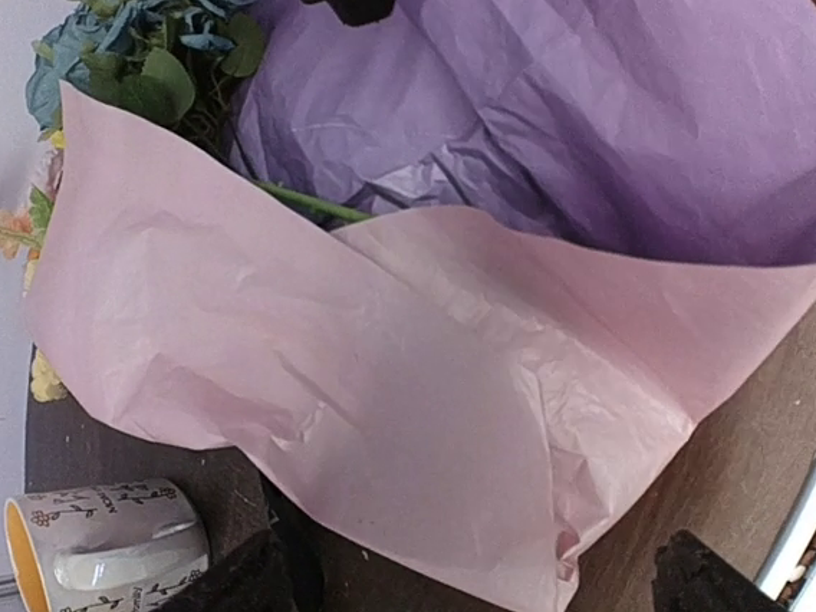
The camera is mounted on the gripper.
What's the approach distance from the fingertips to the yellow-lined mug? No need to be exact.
Around 4 centimeters.
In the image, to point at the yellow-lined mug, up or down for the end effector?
Down.
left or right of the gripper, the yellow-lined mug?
Left.
